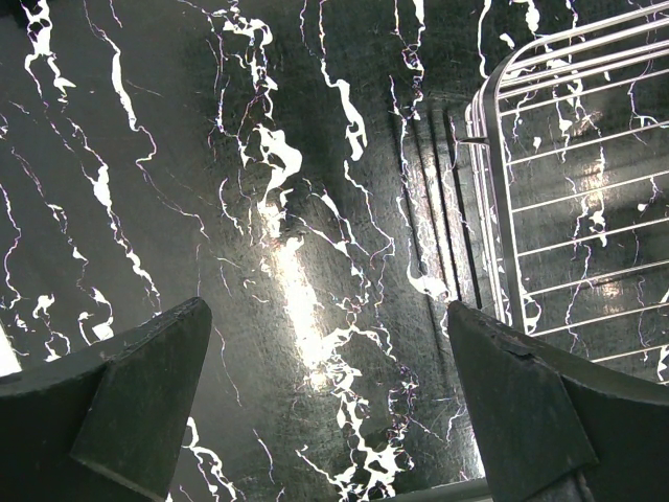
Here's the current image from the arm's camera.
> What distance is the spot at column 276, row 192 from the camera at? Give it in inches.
Its depth is about 11.1 in.
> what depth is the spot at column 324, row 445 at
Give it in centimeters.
32.7 cm.
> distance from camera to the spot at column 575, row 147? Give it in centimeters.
Close to 27.4 cm.
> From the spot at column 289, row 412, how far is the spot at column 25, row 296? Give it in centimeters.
They're about 21.5 cm apart.
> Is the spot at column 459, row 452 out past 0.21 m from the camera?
Yes.
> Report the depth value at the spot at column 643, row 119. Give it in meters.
I'd estimate 0.270 m.
